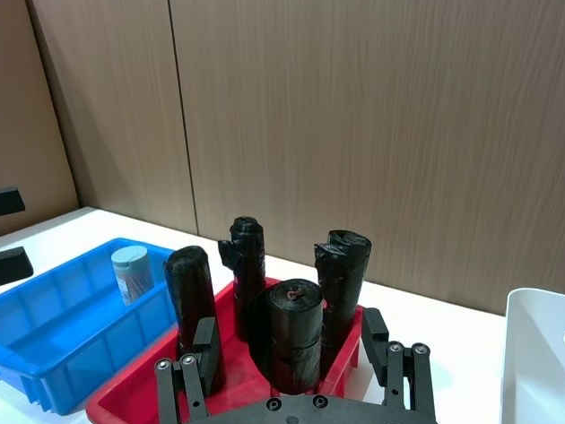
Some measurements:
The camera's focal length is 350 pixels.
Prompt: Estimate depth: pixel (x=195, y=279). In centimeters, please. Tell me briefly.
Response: By my estimate, pixel (x=195, y=279) is 32.6 cm from the camera.

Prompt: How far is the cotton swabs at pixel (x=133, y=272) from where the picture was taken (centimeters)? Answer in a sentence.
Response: The photo places the cotton swabs at pixel (x=133, y=272) at a depth of 49.5 cm.

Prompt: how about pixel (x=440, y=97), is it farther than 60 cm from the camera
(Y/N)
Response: N

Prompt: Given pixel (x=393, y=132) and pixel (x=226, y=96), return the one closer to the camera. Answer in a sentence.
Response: Comparing how far pixel (x=393, y=132) and pixel (x=226, y=96) are from the camera, the nearer is pixel (x=393, y=132).

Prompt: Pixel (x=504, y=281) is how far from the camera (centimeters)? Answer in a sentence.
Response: In this image, the depth of pixel (x=504, y=281) is roughly 48.1 cm.

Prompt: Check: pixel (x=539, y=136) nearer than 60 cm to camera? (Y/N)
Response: Y

